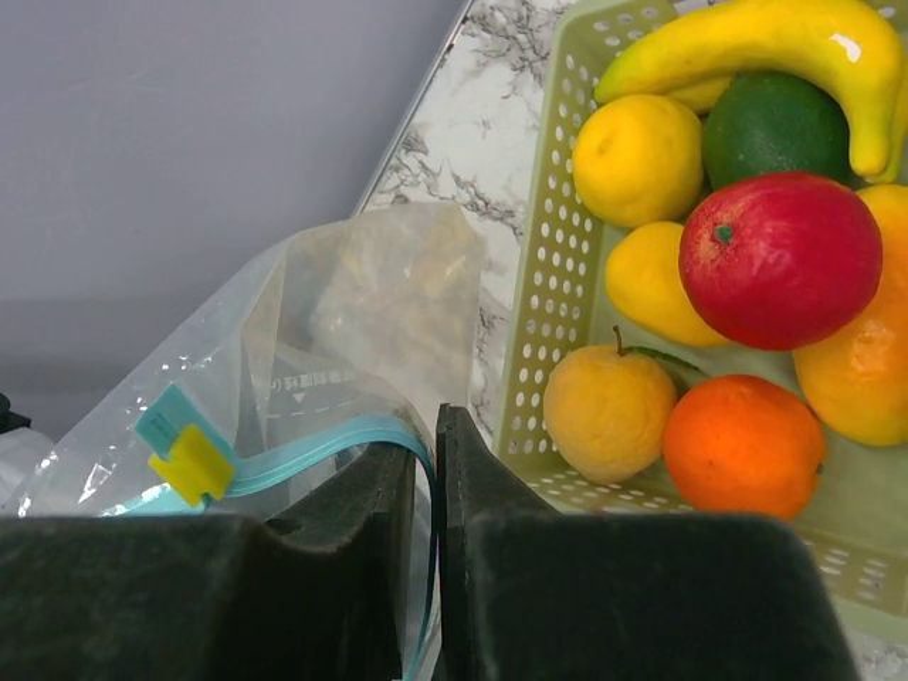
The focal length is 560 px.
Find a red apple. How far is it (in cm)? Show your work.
Position in the image: (781, 261)
Endpoints: (754, 177), (809, 342)
Apparent size = √((809 − 754)² + (342 − 177)²) = 174 px
Real size ≈ 7.1 cm
Distance = focal length × real size / apparent size = 560 × 7.1 / 174 = 22.9 cm
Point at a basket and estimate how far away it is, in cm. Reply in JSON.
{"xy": [853, 525], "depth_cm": 28.1}
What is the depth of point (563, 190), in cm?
35.1
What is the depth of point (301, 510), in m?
0.079
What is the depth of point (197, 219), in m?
0.524
